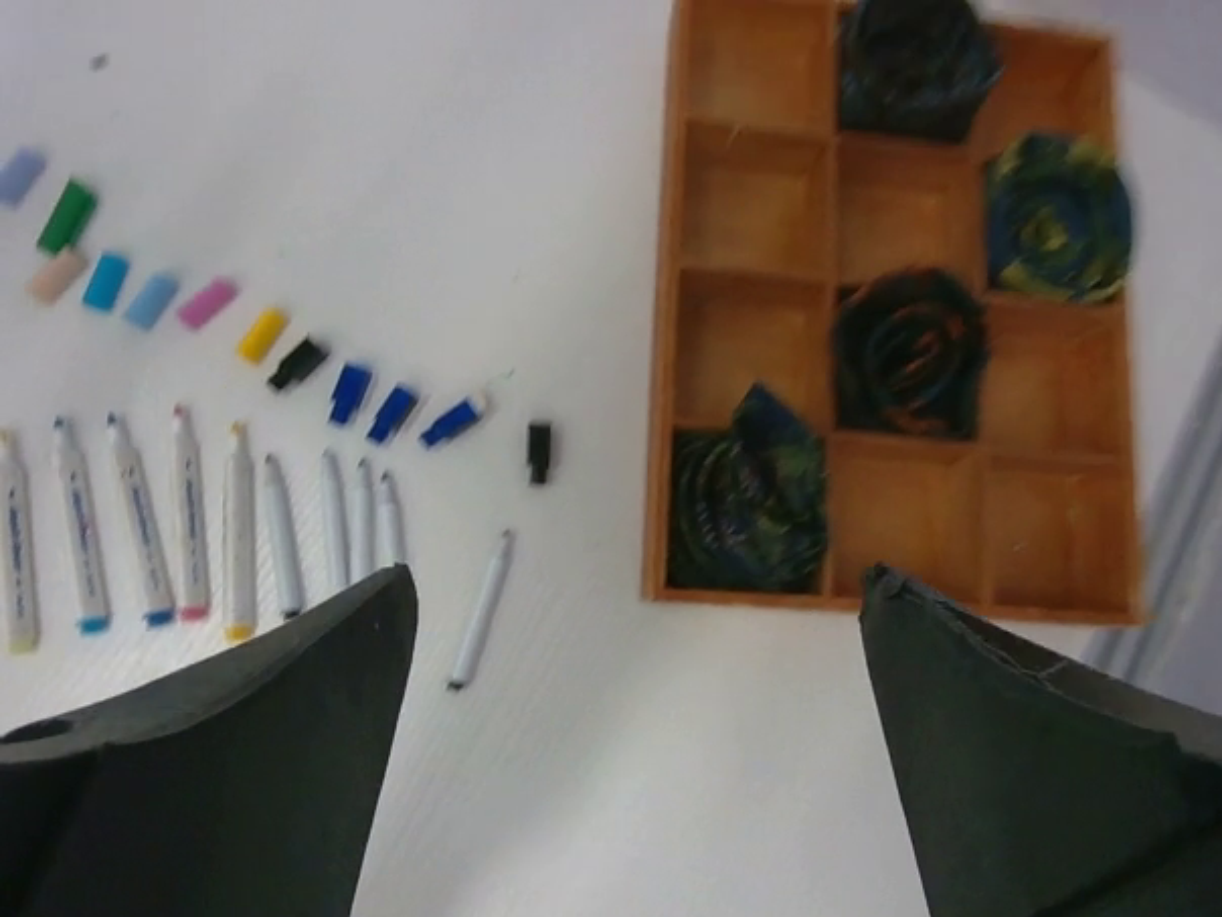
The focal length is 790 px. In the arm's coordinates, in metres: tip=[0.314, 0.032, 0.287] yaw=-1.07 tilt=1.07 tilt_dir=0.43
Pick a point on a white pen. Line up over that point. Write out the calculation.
White pen: at (158, 602)
Where the gripper would land: (578, 608)
Offset right in the picture ≈ -0.208 m
Offset up in the picture ≈ 0.002 m
Picture right, in the arm's axes = (cos(yaw), sin(yaw)) = (cos(-1.07), sin(-1.07)) = (0.480, -0.877)
Picture up, in the arm's axes = (-sin(yaw), cos(yaw)) = (0.877, 0.480)
Move = offset right · picture right + offset up · picture up = -0.208 · (0.480, -0.877) + 0.002 · (0.877, 0.480) = (-0.098, 0.183) m
Target = tip + move = (0.314, 0.032) + (-0.098, 0.183) = (0.216, 0.215) m
Length of the move = √((-0.098)² + 0.183²) = 0.208 m
Lined up before the move (within 0.02 m)? 0.208 ≥ 0.02, so no
